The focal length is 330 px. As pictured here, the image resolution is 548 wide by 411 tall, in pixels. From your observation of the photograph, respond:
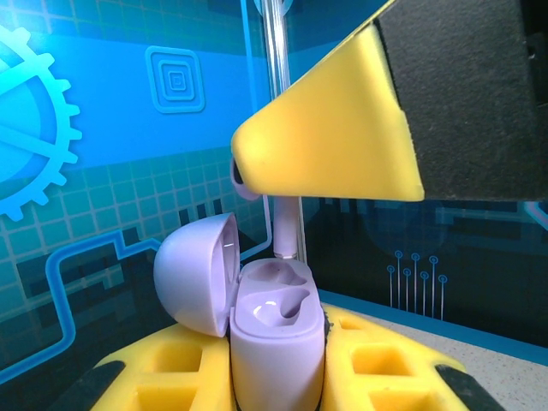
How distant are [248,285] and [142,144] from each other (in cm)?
55.6

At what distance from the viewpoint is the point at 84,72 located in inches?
19.56

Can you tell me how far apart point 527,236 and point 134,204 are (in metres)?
0.68

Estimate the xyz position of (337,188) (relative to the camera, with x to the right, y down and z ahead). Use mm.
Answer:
(13, -3, 69)

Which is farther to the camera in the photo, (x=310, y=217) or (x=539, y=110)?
(x=310, y=217)

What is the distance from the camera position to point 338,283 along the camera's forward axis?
0.86 meters

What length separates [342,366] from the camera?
0.199ft

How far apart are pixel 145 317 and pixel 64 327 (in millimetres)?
131

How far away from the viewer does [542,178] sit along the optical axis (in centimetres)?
6.8

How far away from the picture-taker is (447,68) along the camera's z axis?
0.06 metres

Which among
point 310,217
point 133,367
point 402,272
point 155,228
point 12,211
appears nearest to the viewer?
point 133,367

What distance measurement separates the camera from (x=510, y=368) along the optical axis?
546 millimetres

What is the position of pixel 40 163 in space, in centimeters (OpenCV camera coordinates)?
(-32.6, -5.7, 46.1)

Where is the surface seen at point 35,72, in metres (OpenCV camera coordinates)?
(-0.326, -0.181, 0.451)

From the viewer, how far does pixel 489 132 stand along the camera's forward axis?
65 mm

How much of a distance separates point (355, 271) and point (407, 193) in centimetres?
79.1

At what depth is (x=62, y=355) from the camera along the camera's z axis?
0.49 metres

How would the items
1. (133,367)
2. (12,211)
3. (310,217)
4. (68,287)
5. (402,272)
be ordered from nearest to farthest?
(133,367) → (12,211) → (68,287) → (402,272) → (310,217)

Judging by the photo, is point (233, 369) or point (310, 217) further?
point (310, 217)

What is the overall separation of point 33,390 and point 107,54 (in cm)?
50.7

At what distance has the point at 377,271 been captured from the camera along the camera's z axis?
78.0 centimetres

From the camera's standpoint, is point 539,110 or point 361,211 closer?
point 539,110

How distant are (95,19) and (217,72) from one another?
0.24 meters
